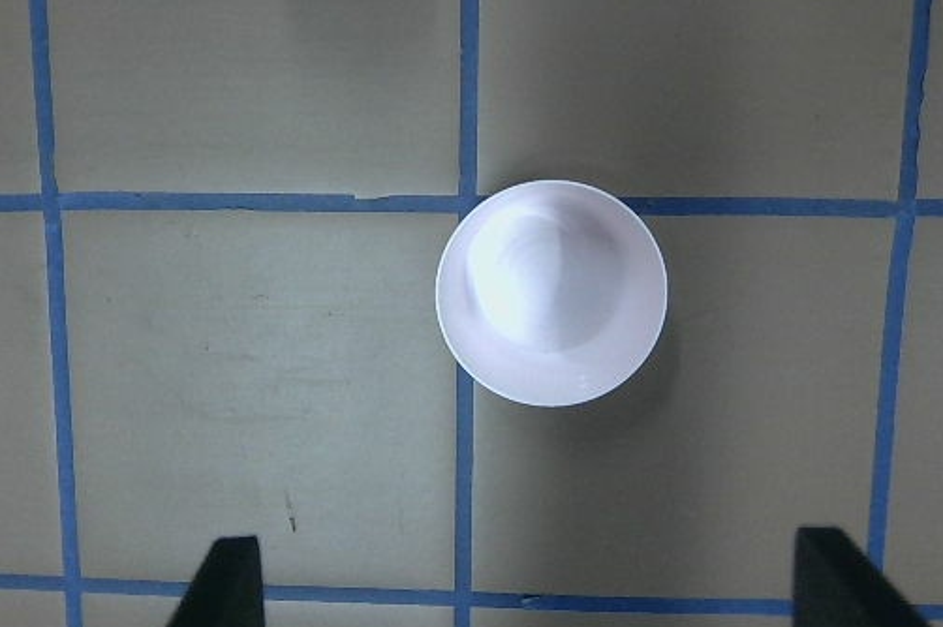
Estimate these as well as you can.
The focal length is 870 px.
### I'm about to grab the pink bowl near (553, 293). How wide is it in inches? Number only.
4.8

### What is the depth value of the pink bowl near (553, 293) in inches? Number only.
19.3

